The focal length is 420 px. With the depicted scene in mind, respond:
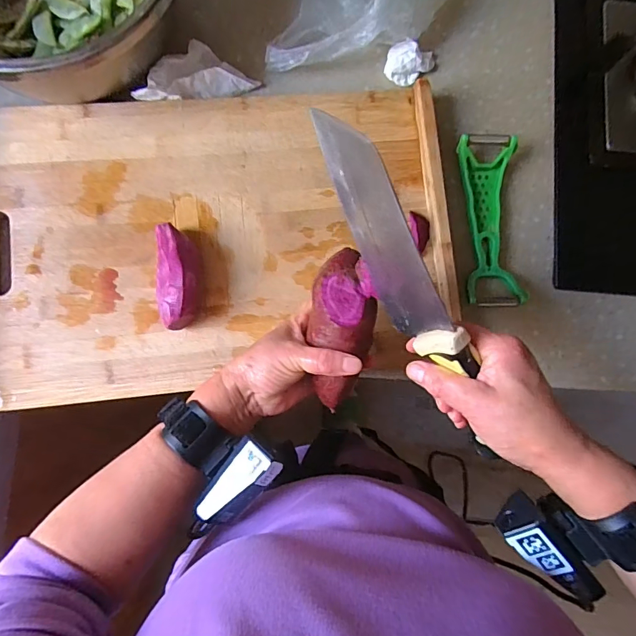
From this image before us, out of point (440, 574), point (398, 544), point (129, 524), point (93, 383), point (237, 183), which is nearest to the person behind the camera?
point (440, 574)

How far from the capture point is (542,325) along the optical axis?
0.468 metres

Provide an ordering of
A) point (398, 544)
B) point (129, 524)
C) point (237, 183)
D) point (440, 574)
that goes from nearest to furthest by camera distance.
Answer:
point (440, 574), point (398, 544), point (129, 524), point (237, 183)

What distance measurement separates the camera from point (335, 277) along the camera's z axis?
326mm

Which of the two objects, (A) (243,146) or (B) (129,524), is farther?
(A) (243,146)

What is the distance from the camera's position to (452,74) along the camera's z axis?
1.630ft

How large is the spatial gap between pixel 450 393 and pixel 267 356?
0.140 metres

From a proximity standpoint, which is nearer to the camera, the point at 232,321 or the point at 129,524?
the point at 129,524

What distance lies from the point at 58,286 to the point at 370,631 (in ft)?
1.286

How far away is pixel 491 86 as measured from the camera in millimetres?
501

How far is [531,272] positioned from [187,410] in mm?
390

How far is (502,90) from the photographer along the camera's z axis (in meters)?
0.501

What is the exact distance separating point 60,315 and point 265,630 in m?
0.342

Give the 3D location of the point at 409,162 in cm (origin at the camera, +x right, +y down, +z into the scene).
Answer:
(9.9, -16.8, 45.7)

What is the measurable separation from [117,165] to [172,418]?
27.1 centimetres

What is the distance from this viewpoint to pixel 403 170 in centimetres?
45.6

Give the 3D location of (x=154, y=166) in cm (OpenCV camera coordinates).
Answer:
(-16.8, -15.6, 43.6)

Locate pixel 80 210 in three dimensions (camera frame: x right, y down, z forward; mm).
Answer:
(-235, -106, 420)

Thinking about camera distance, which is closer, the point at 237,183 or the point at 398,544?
the point at 398,544

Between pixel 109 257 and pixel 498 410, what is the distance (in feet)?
1.236

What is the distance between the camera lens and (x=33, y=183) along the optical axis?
1.371ft

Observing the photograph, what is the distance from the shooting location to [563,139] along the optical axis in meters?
0.497

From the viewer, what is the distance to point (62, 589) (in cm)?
26.0
